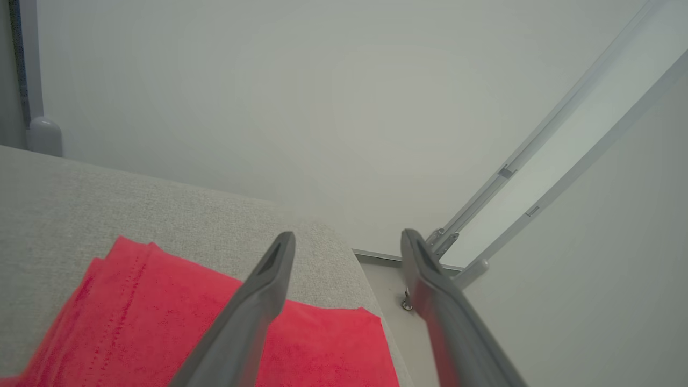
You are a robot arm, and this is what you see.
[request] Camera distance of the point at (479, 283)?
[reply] Approx. 78.7 cm.
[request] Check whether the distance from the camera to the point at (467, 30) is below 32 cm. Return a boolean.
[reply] False
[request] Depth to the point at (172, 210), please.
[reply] Approx. 22.6 cm.
